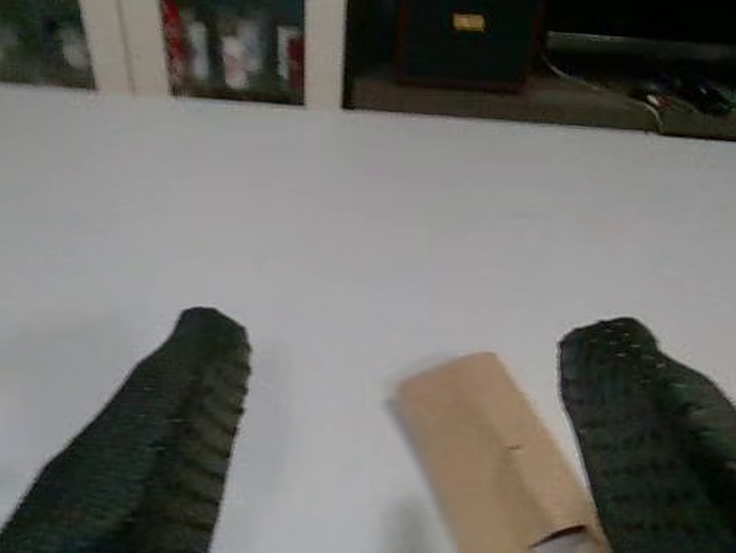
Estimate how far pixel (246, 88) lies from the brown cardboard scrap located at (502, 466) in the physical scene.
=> 94.9 cm.
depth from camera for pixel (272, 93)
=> 103.6 cm.
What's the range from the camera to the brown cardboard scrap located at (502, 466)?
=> 21.3 cm.
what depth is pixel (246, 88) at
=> 103.5 cm.
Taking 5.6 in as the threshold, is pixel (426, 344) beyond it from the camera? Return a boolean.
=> True
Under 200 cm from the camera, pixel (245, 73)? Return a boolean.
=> True
